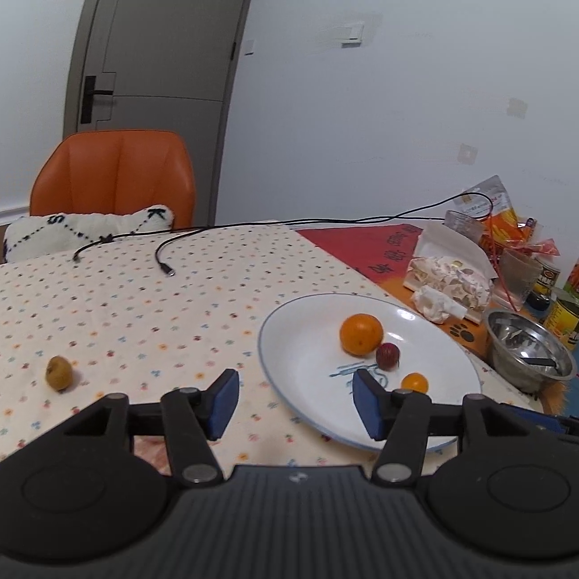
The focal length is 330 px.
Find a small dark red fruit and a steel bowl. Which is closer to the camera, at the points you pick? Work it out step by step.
Small dark red fruit: pixel (388, 355), depth ≈ 31.0 cm
Steel bowl: pixel (527, 348), depth ≈ 37.4 cm
Compare the depths: 31.0 < 37.4
Closer to the camera: small dark red fruit
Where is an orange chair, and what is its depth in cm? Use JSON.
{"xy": [114, 178], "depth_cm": 78.5}
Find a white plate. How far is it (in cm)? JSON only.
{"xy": [301, 356], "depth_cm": 31.1}
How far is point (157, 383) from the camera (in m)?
0.26
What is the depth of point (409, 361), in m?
0.33
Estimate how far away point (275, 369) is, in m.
0.26
